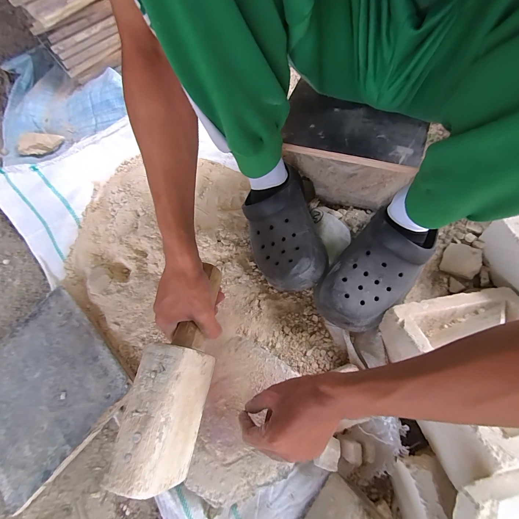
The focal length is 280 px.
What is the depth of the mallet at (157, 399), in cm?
33.5
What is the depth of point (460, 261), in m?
0.473
